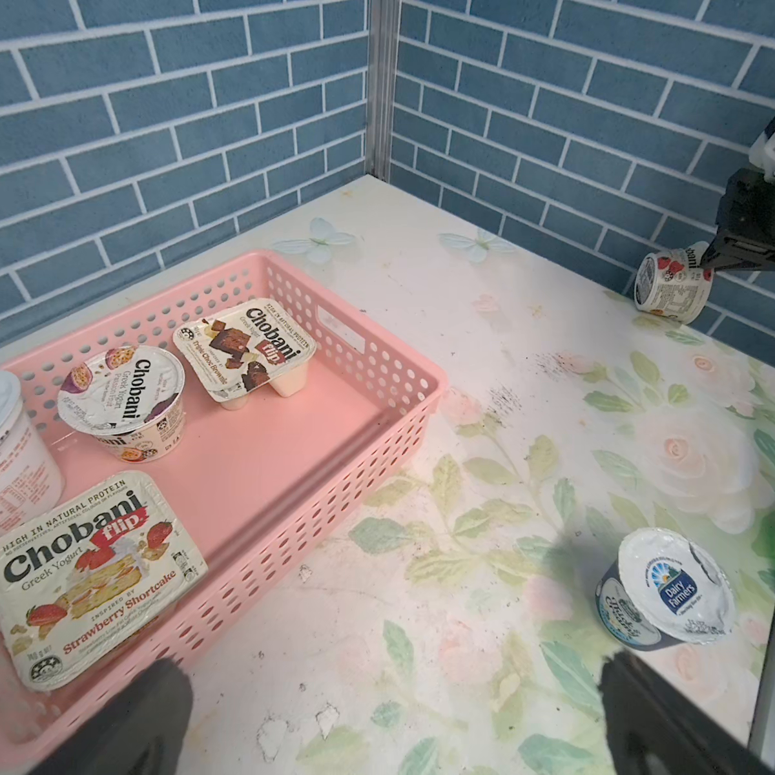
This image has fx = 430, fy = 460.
Prompt: The squarish strawberry Chobani Flip near (81, 574) vs the pink basket near (297, 456), which is nearer the lens?
Response: In this photo, of the squarish strawberry Chobani Flip near (81, 574) and the pink basket near (297, 456), the one closer to the camera is the squarish strawberry Chobani Flip.

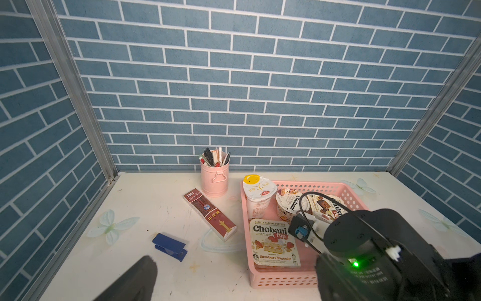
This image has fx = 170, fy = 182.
Prompt: The blue clip near (167, 245) vs the pink pen holder near (214, 176), which is nearer the lens?
Response: In this photo, of the blue clip near (167, 245) and the pink pen holder near (214, 176), the one closer to the camera is the blue clip.

